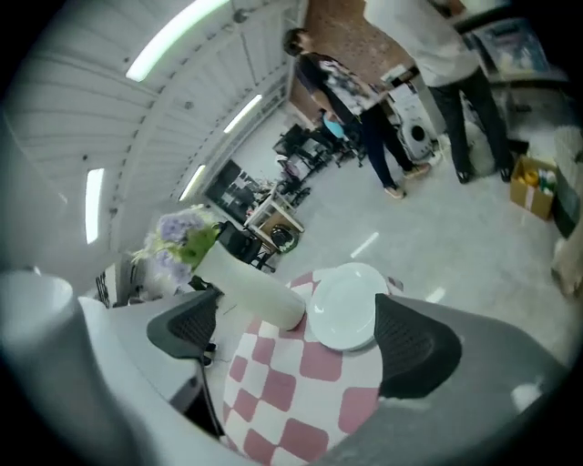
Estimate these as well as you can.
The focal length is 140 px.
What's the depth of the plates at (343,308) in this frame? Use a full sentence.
The distance between the lens and the plates at (343,308) is 20 cm.
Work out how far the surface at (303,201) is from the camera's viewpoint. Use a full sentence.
The distance from the camera to the surface at (303,201) is 326 cm.
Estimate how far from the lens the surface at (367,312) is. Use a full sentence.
The surface at (367,312) is at a depth of 17 cm.
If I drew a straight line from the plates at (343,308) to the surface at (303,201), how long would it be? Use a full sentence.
The Euclidean distance from the plates at (343,308) to the surface at (303,201) measures 316 cm.
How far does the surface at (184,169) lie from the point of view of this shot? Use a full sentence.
The estimated depth of the surface at (184,169) from the camera is 296 cm.
